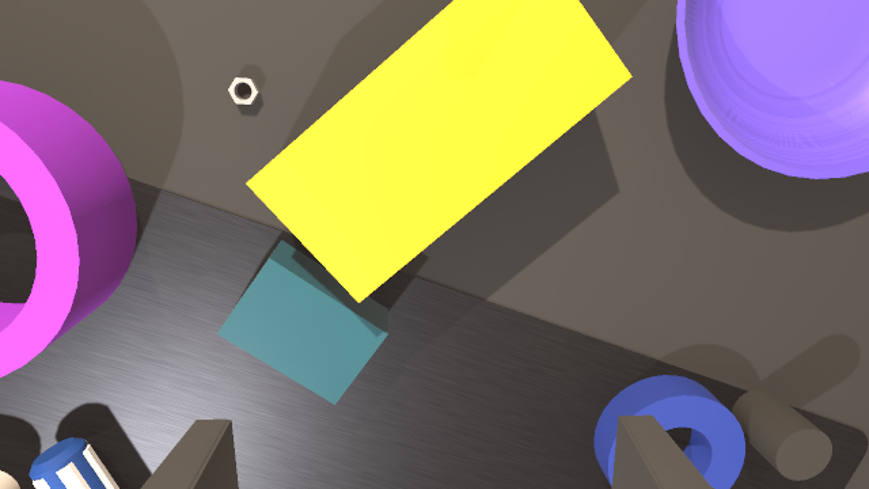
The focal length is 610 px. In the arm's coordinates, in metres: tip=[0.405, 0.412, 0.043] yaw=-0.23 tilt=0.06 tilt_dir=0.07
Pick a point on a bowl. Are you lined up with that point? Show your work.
Bowl: at (782, 80)
Where the gripper would land: (406, 268)
Offset right in the picture ~ 0.153 m
Offset up in the picture ~ 0.077 m
Picture right, in the arm's axes = (cos(yaw), sin(yaw)) = (cos(-0.23), sin(-0.23)) = (0.974, -0.228)
Picture up, in the arm's axes = (-sin(yaw), cos(yaw)) = (0.228, 0.974)
Move = offset right * picture right + offset up * picture up = 0.153 * (0.974, -0.228) + 0.077 * (0.228, 0.974) = (0.167, 0.040) m
New position = tip + move = (0.405, 0.412) + (0.167, 0.040) = (0.572, 0.452) m
Length of the move = sqrt(0.167**2 + 0.040**2) = 0.172 m
Lined up (within 0.02 m)? 0.172 >= 0.02, so no
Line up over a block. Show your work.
Block: at (306, 323)
Where the gripper would land: (406, 268)
Offset right in the picture ~ -0.039 m
Offset up in the picture ~ -0.013 m
Picture right, in the arm's axes = (cos(yaw), sin(yaw)) = (cos(-0.23), sin(-0.23)) = (0.974, -0.228)
Picture up, in the arm's axes = (-sin(yaw), cos(yaw)) = (0.228, 0.974)
Move = offset right * picture right + offset up * picture up = -0.039 * (0.974, -0.228) + (-0.013) * (0.228, 0.974) = (-0.041, -0.004) m
New position = tip + move = (0.405, 0.412) + (-0.041, -0.004) = (0.364, 0.408) m
Length of the move = sqrt((-0.041)**2 + (-0.004)**2) = 0.041 m
Lined up already (within 0.02 m)? 0.041 >= 0.02, so no
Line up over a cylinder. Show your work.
Cylinder: at (782, 435)
Where the gripper would land: (406, 268)
Offset right in the picture ~ 0.156 m
Offset up in the picture ~ -0.067 m
Picture right, in the arm's axes = (cos(yaw), sin(yaw)) = (cos(-0.23), sin(-0.23)) = (0.974, -0.228)
Picture up, in the arm's axes = (-sin(yaw), cos(yaw)) = (0.228, 0.974)
Move = offset right * picture right + offset up * picture up = 0.156 * (0.974, -0.228) + (-0.067) * (0.228, 0.974) = (0.137, -0.101) m
New position = tip + move = (0.405, 0.412) + (0.137, -0.101) = (0.542, 0.311) m
Length of the move = sqrt(0.137**2 + (-0.101)**2) = 0.170 m
Lined up already (within 0.02 m)? 0.170 >= 0.02, so no
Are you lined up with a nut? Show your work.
Nut: at (236, 97)
Where the gripper would land: (406, 268)
Offset right in the picture ~ -0.064 m
Offset up in the picture ~ 0.070 m
Picture right, in the arm's axes = (cos(yaw), sin(yaw)) = (cos(-0.23), sin(-0.23)) = (0.974, -0.228)
Picture up, in the arm's axes = (-sin(yaw), cos(yaw)) = (0.228, 0.974)
Move = offset right * picture right + offset up * picture up = -0.064 * (0.974, -0.228) + 0.070 * (0.228, 0.974) = (-0.046, 0.083) m
New position = tip + move = (0.405, 0.412) + (-0.046, 0.083) = (0.359, 0.495) m
Length of the move = sqrt((-0.046)**2 + 0.083**2) = 0.095 m
Lined up (within 0.02 m)? 0.095 >= 0.02, so no
